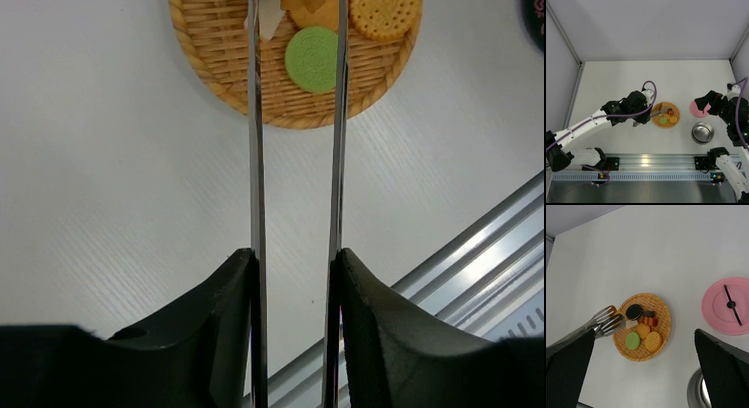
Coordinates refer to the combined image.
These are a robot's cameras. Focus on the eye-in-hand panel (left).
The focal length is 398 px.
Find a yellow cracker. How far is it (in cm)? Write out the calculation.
Location: (385, 4)
Edges: (349, 5), (421, 5)
Apparent span = 421 - 349 = 72 px
Real span ≈ 5.0 cm
Distance = focal length × real span / apparent span = 398 × 5.0 / 72 = 27.6 cm
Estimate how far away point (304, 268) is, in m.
0.331
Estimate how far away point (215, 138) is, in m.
0.300
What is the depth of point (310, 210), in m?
0.322
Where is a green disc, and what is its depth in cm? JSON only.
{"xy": [312, 58], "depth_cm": 27.8}
